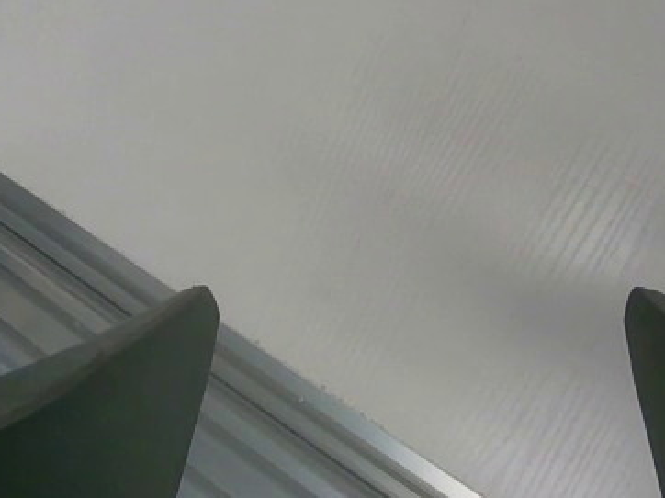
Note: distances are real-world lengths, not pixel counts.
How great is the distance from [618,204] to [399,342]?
0.125m

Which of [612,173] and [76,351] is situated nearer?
[76,351]

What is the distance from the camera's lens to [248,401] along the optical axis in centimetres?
39.5

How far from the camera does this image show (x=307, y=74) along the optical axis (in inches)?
15.02

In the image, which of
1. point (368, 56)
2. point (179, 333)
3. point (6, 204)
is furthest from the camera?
point (6, 204)

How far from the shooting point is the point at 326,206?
1.233 ft

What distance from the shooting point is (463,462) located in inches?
13.51

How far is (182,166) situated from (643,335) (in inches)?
12.70

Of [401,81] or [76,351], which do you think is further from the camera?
[401,81]

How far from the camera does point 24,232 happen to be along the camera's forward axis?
1.524ft

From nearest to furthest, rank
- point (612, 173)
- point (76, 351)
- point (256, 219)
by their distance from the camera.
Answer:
point (76, 351), point (612, 173), point (256, 219)

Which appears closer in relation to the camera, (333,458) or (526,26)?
(526,26)

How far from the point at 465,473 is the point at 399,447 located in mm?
35

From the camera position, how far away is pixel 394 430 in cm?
35.9

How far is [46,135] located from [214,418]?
0.203 m

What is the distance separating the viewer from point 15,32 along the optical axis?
0.471 m

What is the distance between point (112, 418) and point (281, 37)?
12.28 inches

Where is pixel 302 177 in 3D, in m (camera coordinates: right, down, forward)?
(-0.015, -0.038, 0.382)

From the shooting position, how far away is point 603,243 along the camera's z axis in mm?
315

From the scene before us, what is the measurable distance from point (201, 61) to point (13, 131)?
0.465 feet

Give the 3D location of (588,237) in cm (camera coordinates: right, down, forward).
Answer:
(11.8, -0.5, 31.8)

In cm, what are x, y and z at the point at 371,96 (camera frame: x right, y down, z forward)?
(2.1, -7.8, 36.6)

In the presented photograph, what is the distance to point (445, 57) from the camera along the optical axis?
0.349 metres
